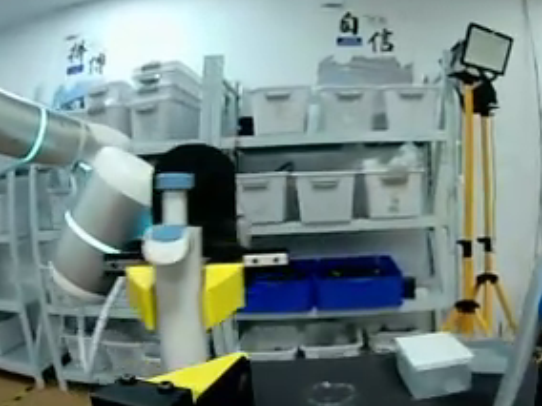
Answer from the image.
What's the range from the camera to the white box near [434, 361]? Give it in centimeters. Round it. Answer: 56 cm.
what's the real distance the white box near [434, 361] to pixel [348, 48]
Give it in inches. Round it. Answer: 87 in.
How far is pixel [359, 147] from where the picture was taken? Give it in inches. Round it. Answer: 87 in.
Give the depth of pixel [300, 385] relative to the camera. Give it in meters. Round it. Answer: 0.67 m.
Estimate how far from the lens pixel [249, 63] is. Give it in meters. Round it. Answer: 2.47 m.
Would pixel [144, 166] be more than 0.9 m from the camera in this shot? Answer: No.
